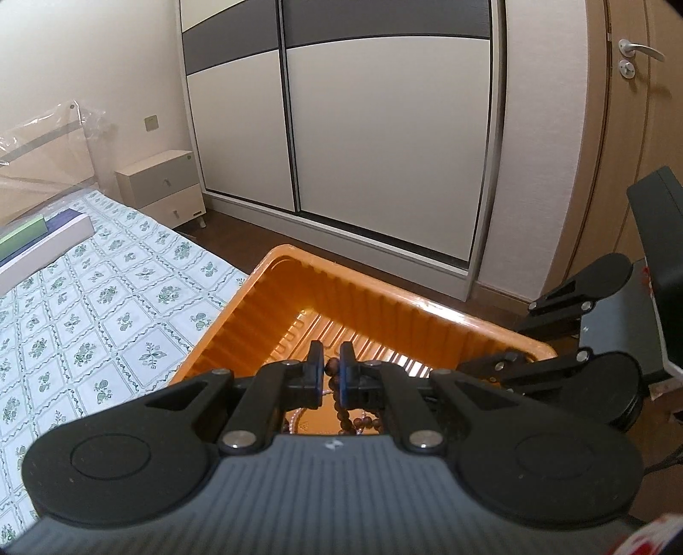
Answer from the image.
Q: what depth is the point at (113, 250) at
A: 58.0 centimeters.
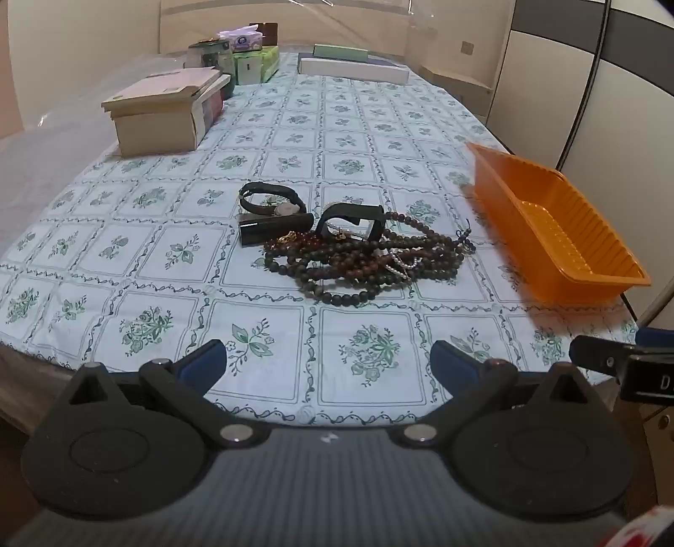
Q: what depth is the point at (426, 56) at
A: 163.5 centimeters.
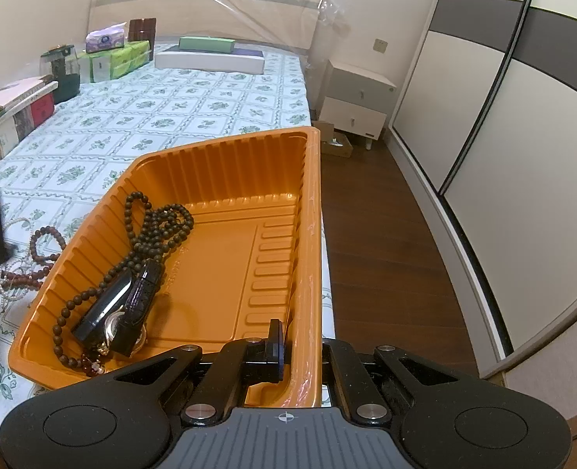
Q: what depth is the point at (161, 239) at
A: 26.3 centimeters.
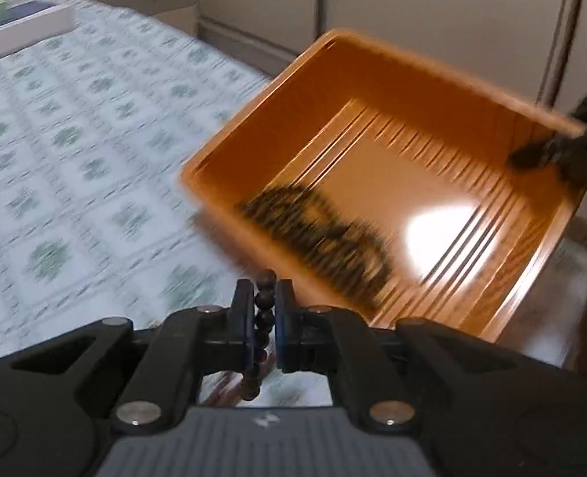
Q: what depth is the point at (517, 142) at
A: 29.4 centimeters.
